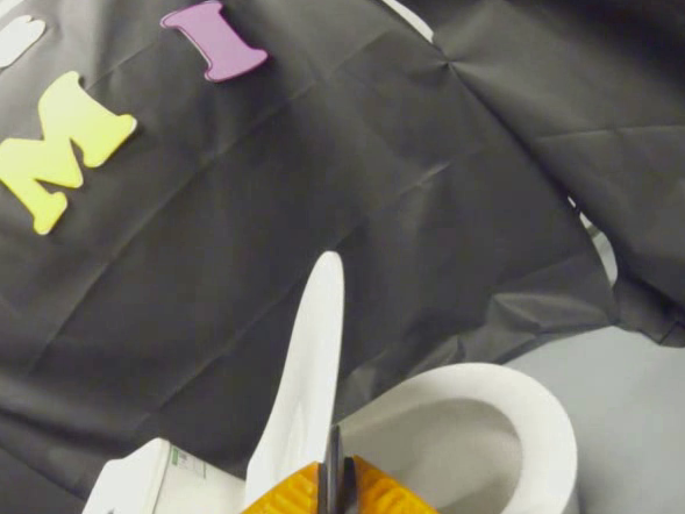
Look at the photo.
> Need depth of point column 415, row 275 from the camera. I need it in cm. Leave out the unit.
102.2
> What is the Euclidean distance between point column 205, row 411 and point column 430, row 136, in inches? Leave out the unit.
42.5
